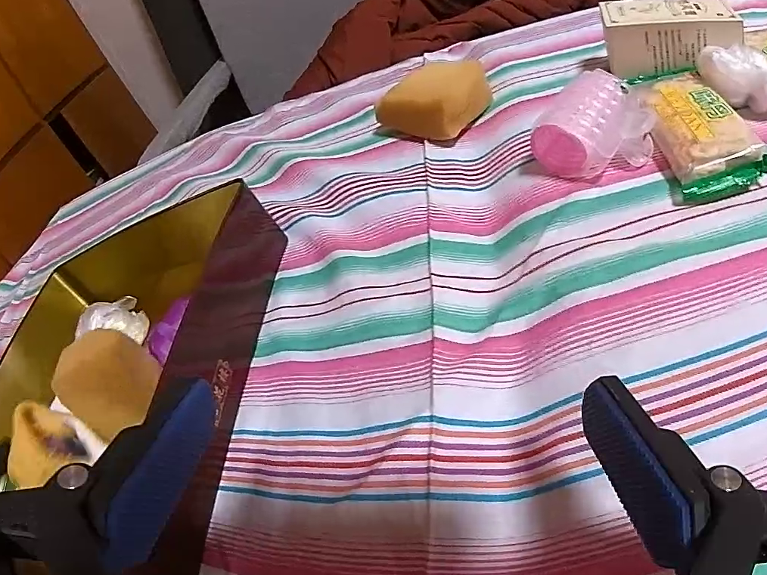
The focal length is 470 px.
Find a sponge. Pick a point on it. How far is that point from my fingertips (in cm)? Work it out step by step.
Where the fingertips would meet: at (400, 373), depth ≈ 12.9 cm
Sponge: at (435, 97), depth ≈ 29.3 cm
Forward = object depth − fingertip depth = 29.3 − 12.9 = 16.4 cm
Right of the fingertips ≈ 2.4 cm
Down from the fingertips ≈ -13.2 cm
Total distance = √(forward² + right² + down²) = √(16.4² + 2.4² + (-13.2)²) = 21.2 cm
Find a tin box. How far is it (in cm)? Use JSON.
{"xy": [242, 289], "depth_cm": 24.7}
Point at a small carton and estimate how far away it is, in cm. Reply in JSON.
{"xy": [669, 32], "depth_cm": 23.1}
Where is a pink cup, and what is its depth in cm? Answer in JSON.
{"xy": [579, 123], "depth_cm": 21.3}
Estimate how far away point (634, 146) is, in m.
0.214
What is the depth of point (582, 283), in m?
0.187
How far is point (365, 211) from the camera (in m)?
0.280
